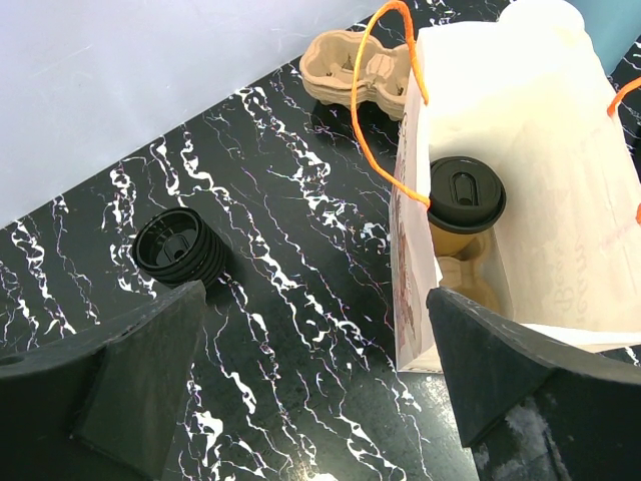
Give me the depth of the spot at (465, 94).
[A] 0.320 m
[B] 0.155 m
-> [A]
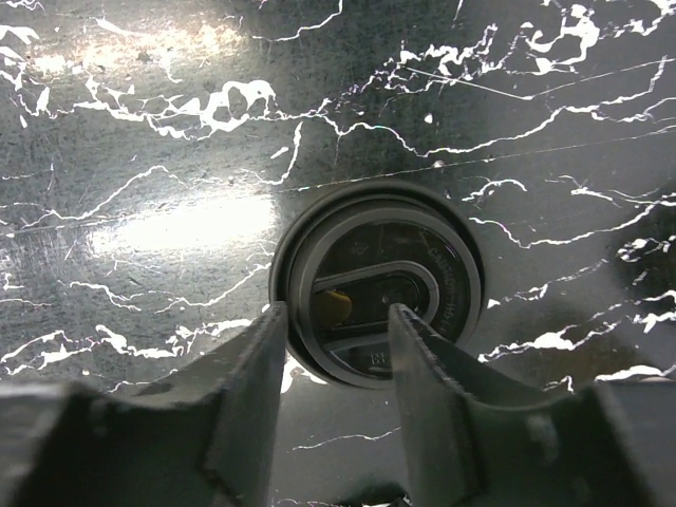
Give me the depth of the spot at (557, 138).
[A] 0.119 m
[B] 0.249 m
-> [B]
